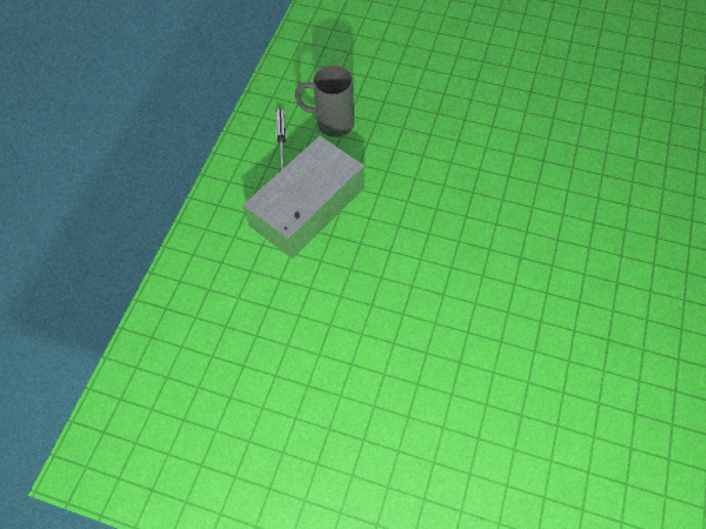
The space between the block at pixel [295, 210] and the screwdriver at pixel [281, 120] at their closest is 2.1 cm.
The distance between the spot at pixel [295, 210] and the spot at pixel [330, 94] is 21.6 cm.
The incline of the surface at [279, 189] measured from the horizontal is 0°.
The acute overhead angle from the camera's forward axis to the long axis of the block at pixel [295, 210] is 43°.
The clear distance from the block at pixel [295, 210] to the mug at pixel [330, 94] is 5.3 cm.
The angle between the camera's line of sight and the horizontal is 61°.
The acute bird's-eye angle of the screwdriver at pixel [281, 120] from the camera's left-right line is 85°.
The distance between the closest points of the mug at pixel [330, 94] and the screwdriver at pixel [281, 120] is 3.7 cm.
